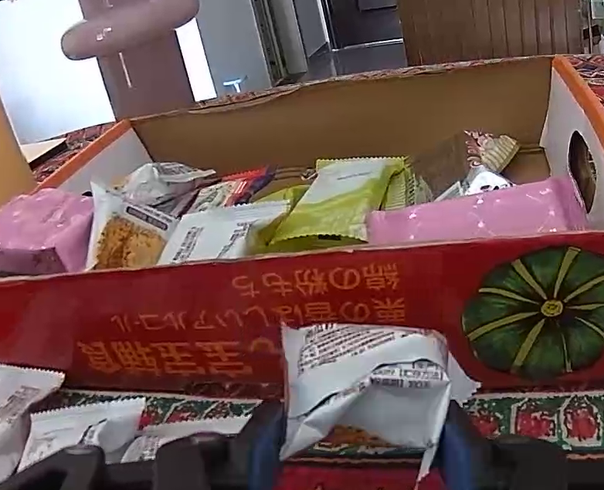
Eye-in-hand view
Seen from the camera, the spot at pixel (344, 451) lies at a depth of 20 centimeters.
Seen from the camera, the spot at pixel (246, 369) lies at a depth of 23 centimeters.
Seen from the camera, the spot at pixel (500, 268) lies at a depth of 17 centimeters.
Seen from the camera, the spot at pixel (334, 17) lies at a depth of 457 centimeters.
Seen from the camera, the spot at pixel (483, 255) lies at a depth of 17 centimeters.
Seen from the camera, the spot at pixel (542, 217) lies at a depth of 21 centimeters.
